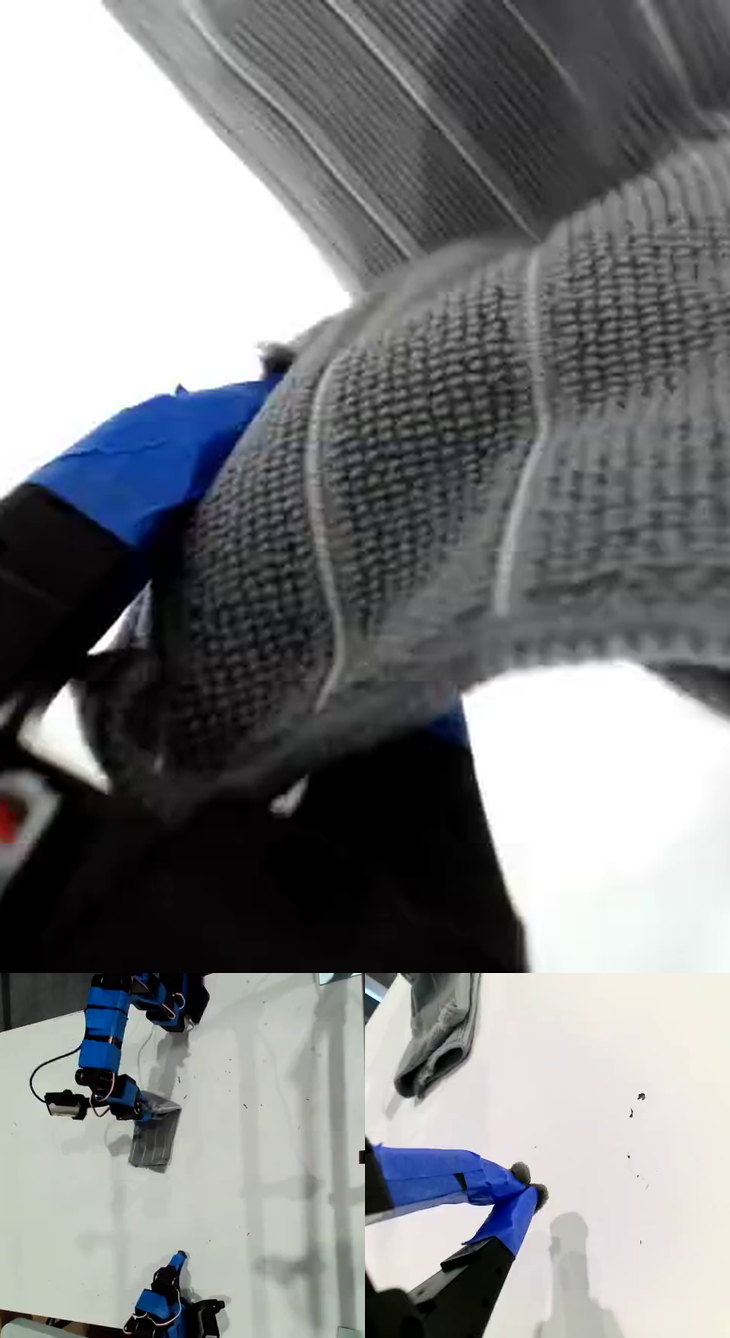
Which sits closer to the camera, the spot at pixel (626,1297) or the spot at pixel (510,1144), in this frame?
spot at pixel (626,1297)
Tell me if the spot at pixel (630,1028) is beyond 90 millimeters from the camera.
Yes.
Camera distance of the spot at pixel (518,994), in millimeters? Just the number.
269
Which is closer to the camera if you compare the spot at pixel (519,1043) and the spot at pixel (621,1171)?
spot at pixel (621,1171)
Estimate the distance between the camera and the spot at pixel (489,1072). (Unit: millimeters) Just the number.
255
